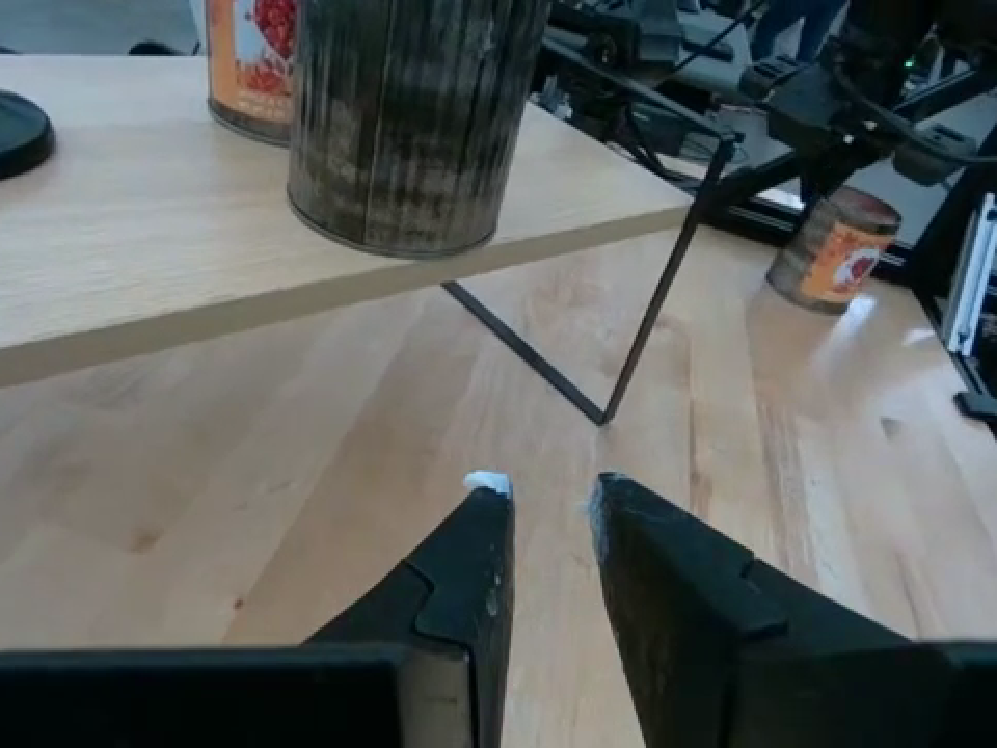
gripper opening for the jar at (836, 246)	6.5 cm
